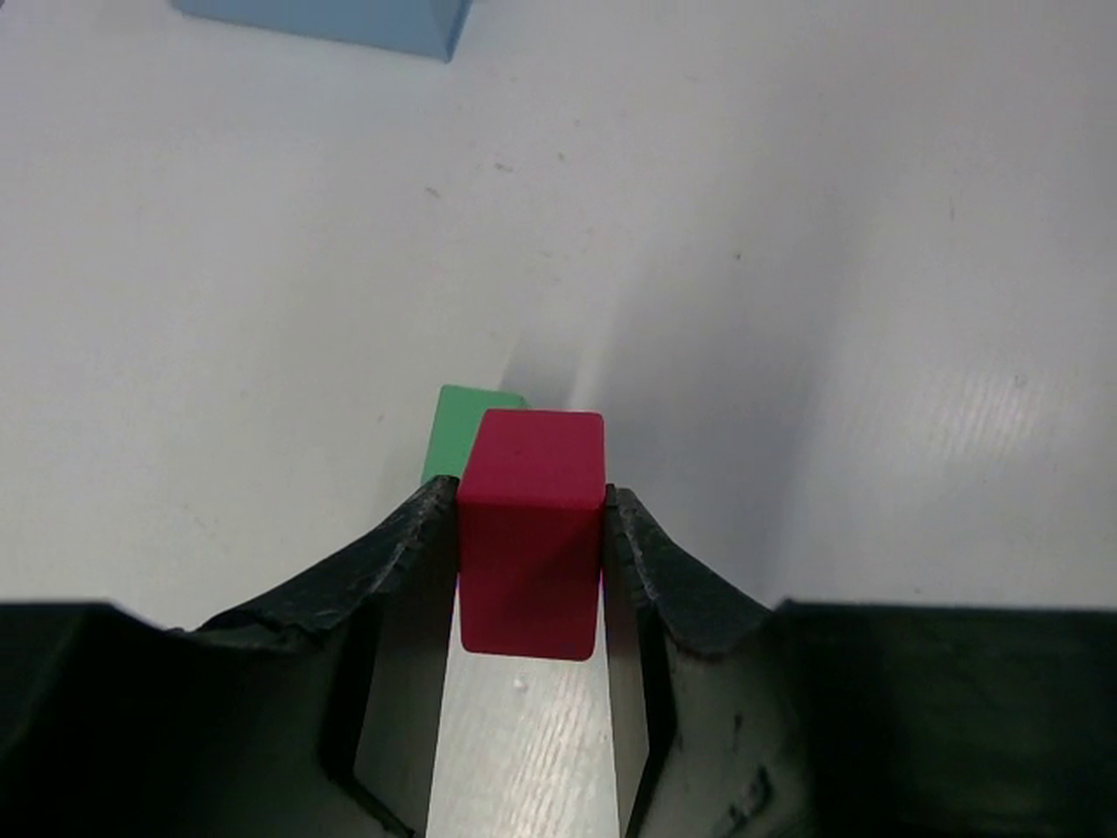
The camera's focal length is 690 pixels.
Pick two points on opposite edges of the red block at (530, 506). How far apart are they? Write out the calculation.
Real size ≈ 5.6 cm
Endpoints: (524, 655), (535, 411)
Size in the image = √((535 − 524)² + (655 − 411)²) = 244 px
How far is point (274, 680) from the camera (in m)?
0.05
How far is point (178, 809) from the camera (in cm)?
4.6
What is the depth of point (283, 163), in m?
0.35
